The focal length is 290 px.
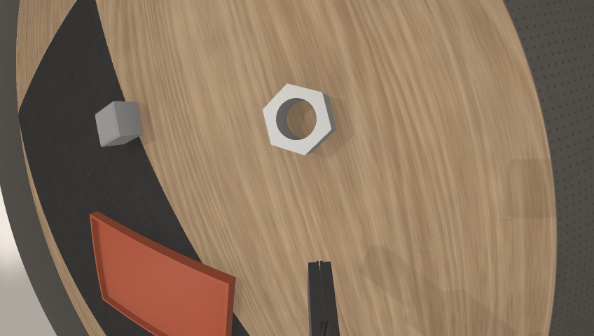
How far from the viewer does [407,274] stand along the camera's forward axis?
0.494ft

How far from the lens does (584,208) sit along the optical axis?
2.580ft

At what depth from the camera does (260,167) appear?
16.7 centimetres

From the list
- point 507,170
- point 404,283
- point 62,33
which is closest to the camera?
point 507,170

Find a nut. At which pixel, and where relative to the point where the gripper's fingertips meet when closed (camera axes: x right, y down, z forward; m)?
[281, 112], offset (-0.018, -0.078, 0.023)

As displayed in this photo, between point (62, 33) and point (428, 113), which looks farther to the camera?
point (62, 33)

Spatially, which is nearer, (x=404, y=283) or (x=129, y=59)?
(x=404, y=283)

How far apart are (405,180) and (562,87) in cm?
124.0

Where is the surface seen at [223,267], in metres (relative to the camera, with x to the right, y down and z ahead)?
(-0.051, 0.070, 0.187)

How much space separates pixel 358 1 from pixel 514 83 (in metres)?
0.097

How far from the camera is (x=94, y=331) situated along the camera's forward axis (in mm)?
283

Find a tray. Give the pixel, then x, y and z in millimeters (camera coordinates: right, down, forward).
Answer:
[160, 283], at (-115, 98, 207)

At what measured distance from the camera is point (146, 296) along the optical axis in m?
0.217

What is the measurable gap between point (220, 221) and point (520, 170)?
0.186 meters

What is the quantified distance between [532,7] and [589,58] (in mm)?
350

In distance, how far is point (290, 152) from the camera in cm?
16.0

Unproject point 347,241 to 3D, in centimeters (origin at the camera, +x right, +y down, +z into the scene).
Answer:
(2.9, 4.2, 15.8)

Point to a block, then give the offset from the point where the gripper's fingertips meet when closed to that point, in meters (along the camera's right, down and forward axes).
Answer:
(118, 123), offset (-0.132, -0.079, 0.045)

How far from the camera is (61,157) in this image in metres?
0.237

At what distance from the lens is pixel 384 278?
0.508 ft
